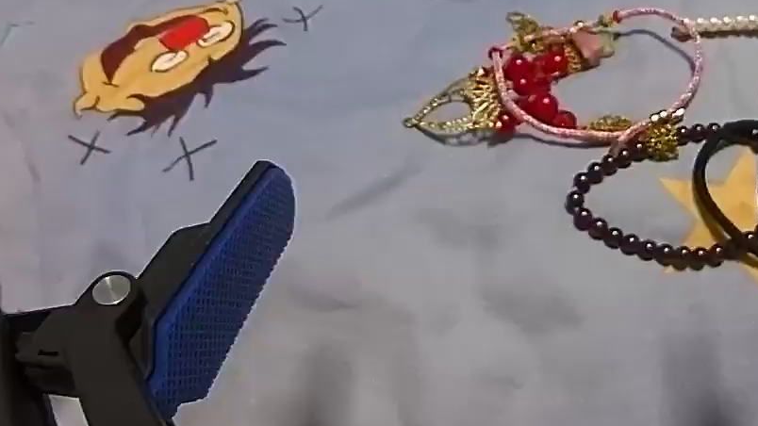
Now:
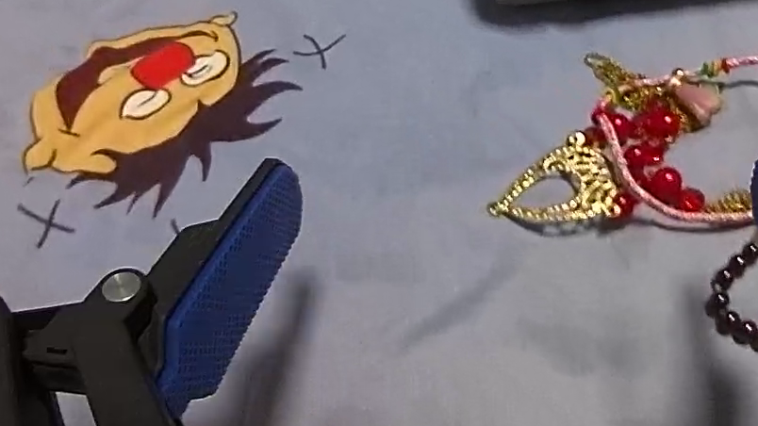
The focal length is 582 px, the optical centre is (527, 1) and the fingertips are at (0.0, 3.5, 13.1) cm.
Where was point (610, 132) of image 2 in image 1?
[501, 66]
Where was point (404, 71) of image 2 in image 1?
[363, 30]
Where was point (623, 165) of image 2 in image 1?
[509, 91]
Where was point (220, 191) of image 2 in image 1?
[217, 117]
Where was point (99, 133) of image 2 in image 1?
[133, 83]
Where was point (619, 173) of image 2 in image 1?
[504, 97]
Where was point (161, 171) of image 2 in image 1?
[177, 106]
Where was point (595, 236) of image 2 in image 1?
[485, 146]
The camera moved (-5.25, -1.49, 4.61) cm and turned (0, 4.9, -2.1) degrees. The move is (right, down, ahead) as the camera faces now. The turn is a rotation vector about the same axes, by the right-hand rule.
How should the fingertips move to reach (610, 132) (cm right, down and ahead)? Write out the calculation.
In image 1: (501, 66)
Lens distortion: small
Without the rotation = (501, 66) rotated by (0, -4.9, 2.1) degrees = (448, 65)
Parallax in x = 448 − 610 = -162 px
Pixels from centre = 448 − 527 = -79 px
Depth = (focal length × move right − pixels from centre × move ahead) ÷ parallax = (582 × (-5.25) − (-79) × 4.61) ÷ (-162) = (-3055.5 − (-364.19)) ÷ (-162) = -2691.31 ÷ (-162) = 16.6 cm
Right of the camera = (x − centre x) × depth ÷ focal length = (610 − 527) × 16.6 ÷ 582 = 2.4 cm
Down from the camera = (y − centre y) × depth ÷ focal length = (132 − 1) × 16.6 ÷ 582 = 3.7 cm
Offset = (right, down, depth) − fingertips = (2.4, 3.7, 16.6) − (0.0, 3.5, 13.1) = (2.4, 0.2, 3.5) cm
Would closing now pinch that exact spot? no
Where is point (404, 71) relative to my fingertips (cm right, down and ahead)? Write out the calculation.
In image 1: (363, 30)
Lens distortion: small
Without the rotation = (363, 30) rotated by (0, -4.9, 2.1) degrees = (307, 24)
Parallax in x = 307 − 404 = -97 px
Pixels from centre = 307 − 527 = -220 px
Depth = (focal length × move right − pixels from centre × move ahead) ÷ parallax = (582 × (-5.25) − (-220) × 4.61) ÷ (-97) = (-3055.5 − (-1014.2)) ÷ (-97) = -2041.3 ÷ (-97) = 21.0 cm
Right of the camera = (x − centre x) × depth ÷ focal length = (404 − 527) × 21.0 ÷ 582 = -4.4 cm
Down from the camera = (y − centre y) × depth ÷ focal length = (71 − 1) × 21.0 ÷ 582 = 2.5 cm
Offset = (right, down, depth) − fingertips = (-4.4, 2.5, 21.0) − (0.0, 3.5, 13.1) = (-4.4, -1.0, 7.9) cm
Would closing now pinch that exact spot? no
